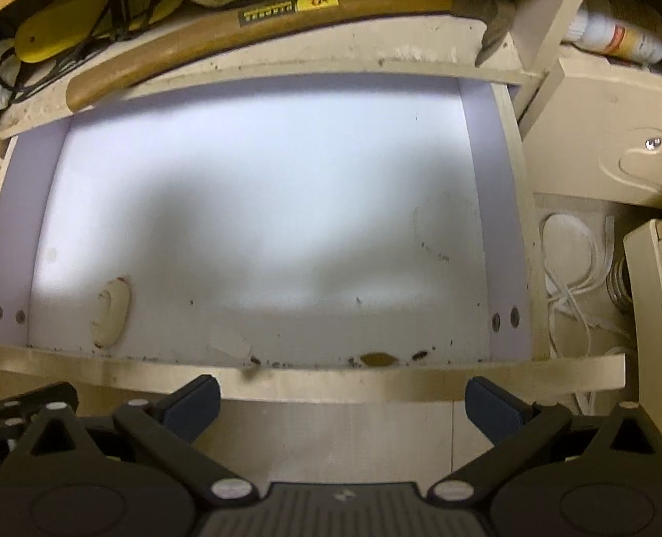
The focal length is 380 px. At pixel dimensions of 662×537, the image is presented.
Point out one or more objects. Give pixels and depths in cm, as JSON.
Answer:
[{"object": "bottle", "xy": [619, 35], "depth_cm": 17.8}]

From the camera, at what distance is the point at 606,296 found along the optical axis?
0.350 meters

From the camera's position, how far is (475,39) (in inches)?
8.56

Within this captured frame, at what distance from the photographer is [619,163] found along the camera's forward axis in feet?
0.812

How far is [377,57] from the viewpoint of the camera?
0.214m

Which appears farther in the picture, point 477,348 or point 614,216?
point 614,216

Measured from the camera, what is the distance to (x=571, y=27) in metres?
0.186

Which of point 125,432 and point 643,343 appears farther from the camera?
point 643,343

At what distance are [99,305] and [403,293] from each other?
230mm

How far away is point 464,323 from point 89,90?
1.030ft

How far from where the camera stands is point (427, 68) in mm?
218

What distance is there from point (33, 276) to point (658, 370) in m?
0.602

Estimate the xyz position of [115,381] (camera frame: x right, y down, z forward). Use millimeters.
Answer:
(-118, 59, 175)

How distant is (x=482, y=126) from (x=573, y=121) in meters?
0.071

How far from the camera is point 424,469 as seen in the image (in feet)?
1.043

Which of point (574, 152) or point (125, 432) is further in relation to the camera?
point (574, 152)

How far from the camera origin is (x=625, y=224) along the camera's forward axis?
365 mm

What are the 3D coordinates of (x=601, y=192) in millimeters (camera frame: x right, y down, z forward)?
(265, -80, 299)
